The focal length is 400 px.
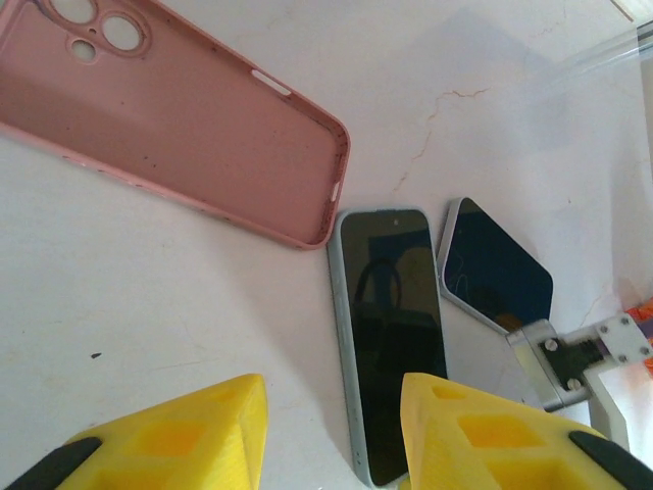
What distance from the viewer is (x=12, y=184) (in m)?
0.138

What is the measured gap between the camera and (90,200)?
0.151m

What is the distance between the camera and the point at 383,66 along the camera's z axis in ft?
0.837

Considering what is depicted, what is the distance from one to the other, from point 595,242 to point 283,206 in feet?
1.252

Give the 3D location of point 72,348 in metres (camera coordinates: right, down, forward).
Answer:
(-0.092, 0.038, 0.143)

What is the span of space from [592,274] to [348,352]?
334mm

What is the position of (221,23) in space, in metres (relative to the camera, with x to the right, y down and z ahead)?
(-0.051, -0.106, 0.191)

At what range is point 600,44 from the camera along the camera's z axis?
0.494 metres

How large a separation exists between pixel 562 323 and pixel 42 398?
38.7 centimetres

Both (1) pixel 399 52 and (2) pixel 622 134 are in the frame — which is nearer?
(1) pixel 399 52

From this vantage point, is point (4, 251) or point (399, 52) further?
point (399, 52)

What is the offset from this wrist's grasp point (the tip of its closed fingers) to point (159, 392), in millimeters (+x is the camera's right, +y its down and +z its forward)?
(-68, 24, 66)

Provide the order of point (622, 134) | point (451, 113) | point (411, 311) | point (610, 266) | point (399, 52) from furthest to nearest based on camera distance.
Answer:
point (622, 134) > point (610, 266) > point (451, 113) > point (399, 52) > point (411, 311)

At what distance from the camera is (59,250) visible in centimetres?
14.4

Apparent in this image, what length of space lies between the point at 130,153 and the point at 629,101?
0.634m

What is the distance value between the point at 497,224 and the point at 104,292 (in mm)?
261

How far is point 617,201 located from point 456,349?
35.4 centimetres

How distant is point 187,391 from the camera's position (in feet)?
0.542

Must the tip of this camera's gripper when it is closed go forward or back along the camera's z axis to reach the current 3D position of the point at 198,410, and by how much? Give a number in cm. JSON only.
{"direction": "back", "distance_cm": 2.1}

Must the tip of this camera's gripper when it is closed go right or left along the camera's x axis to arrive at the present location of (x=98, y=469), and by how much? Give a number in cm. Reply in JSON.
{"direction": "left", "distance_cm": 3.4}

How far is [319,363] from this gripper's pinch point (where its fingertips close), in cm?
11.5

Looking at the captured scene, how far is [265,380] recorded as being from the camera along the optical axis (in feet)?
0.611

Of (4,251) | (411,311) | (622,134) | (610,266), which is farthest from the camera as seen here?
(622,134)

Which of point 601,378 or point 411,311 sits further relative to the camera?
point 411,311

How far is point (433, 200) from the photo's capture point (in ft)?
0.889

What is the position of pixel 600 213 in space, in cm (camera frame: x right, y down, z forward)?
(30.4, -3.4, 44.1)

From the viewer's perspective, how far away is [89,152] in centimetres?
15.2
